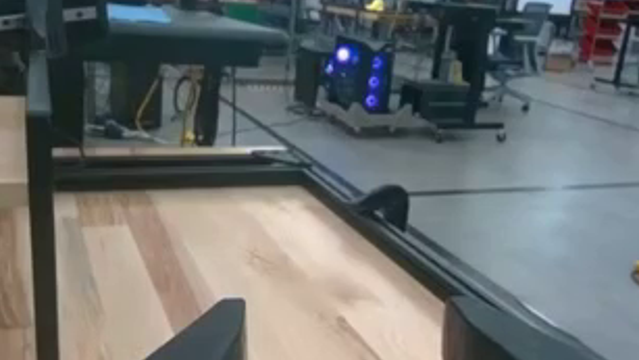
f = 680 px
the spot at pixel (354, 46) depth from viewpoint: 14.1 ft
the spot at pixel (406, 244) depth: 2.0 ft
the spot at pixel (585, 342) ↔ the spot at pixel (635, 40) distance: 14.1 ft
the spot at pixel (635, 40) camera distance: 18.4 ft
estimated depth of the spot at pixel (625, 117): 17.3 ft
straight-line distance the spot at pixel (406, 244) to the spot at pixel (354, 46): 12.5 ft
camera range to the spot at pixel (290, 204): 2.4 ft
